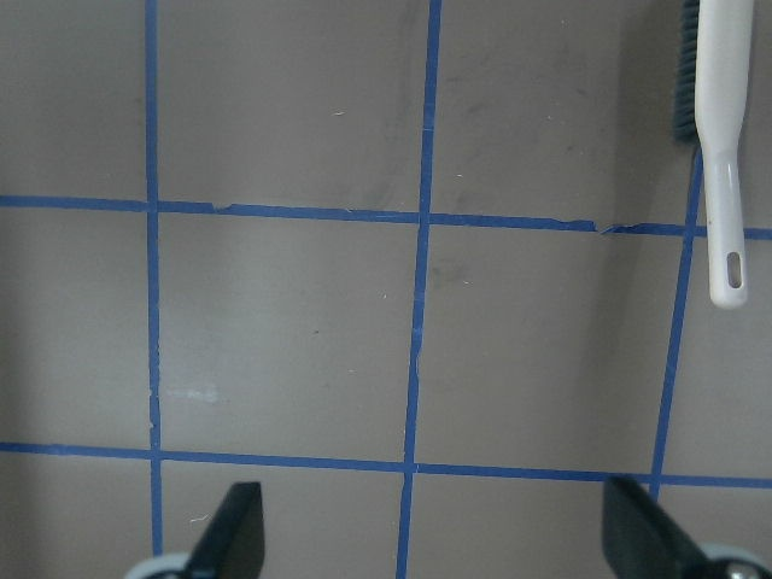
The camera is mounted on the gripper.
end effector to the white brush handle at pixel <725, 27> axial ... 287 millimetres
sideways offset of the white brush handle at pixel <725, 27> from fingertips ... 239 millimetres right
